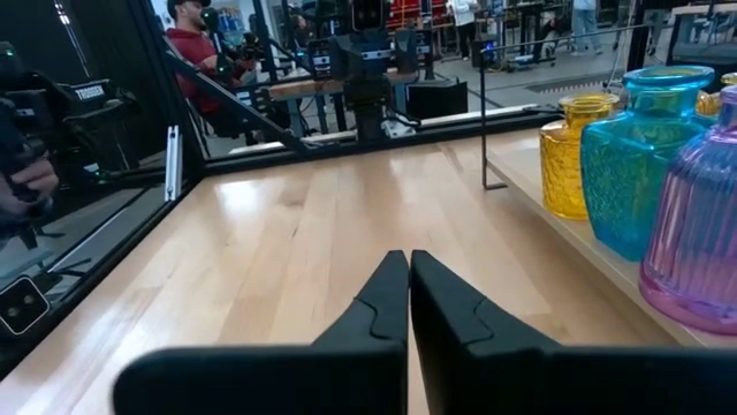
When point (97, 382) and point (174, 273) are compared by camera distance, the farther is point (174, 273).
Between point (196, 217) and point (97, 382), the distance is 31 cm.
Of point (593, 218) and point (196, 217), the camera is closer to point (593, 218).
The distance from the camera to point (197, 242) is 50 cm.
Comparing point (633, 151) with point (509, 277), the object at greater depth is point (509, 277).
